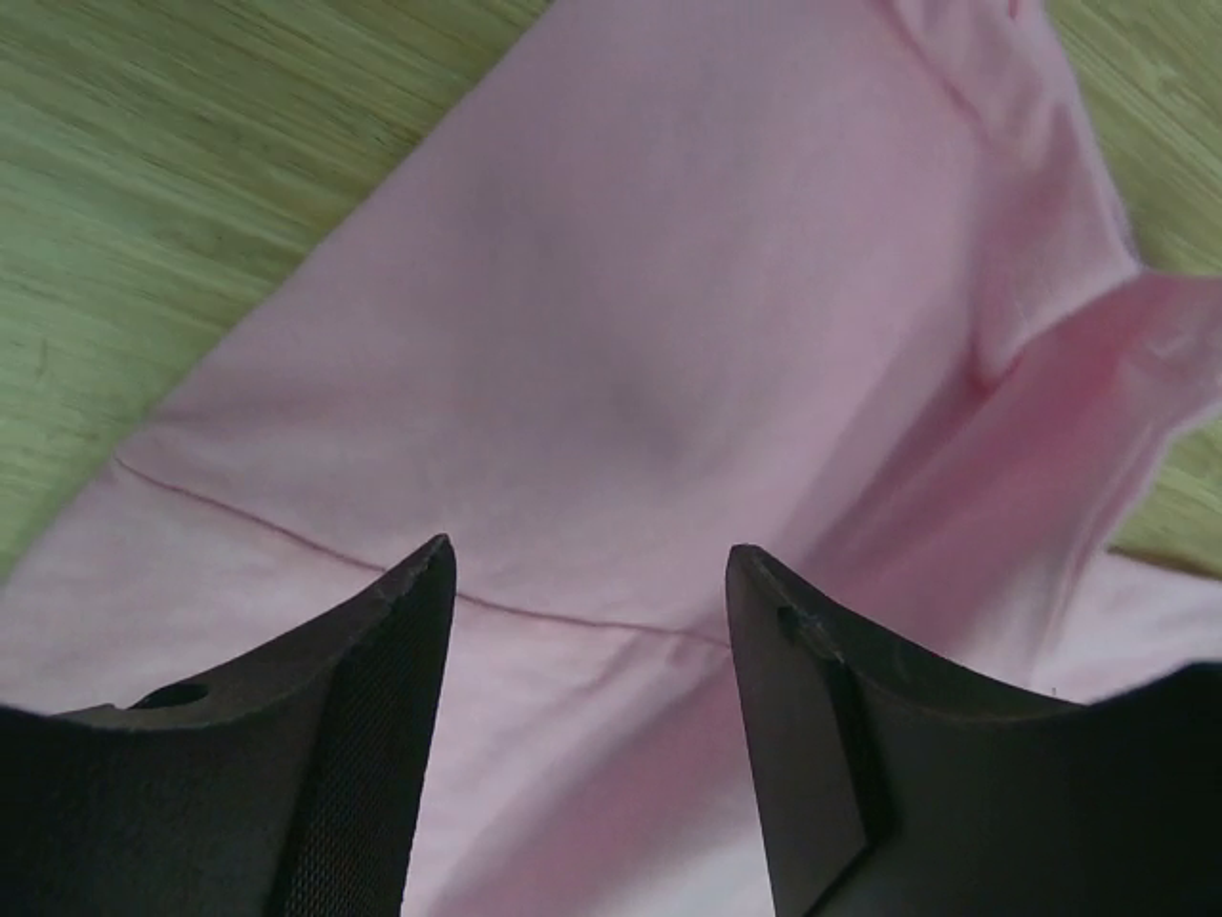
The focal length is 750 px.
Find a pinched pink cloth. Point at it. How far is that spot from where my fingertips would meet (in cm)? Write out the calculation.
Where the fingertips would meet: at (595, 554), depth: about 14.9 cm
Pinched pink cloth: at (778, 276), depth: about 15.7 cm
Forward = object depth - fingertip depth = 15.7 - 14.9 = 0.8 cm
Right of the fingertips: about 3.8 cm
Down from the fingertips: about -5.7 cm
Distance = sqrt(forward^2 + right^2 + down^2) = sqrt(0.8^2 + 3.8^2 + (-5.7)^2) = 6.9 cm
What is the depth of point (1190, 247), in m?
0.180
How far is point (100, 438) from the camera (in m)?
0.138
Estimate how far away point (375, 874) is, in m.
0.094
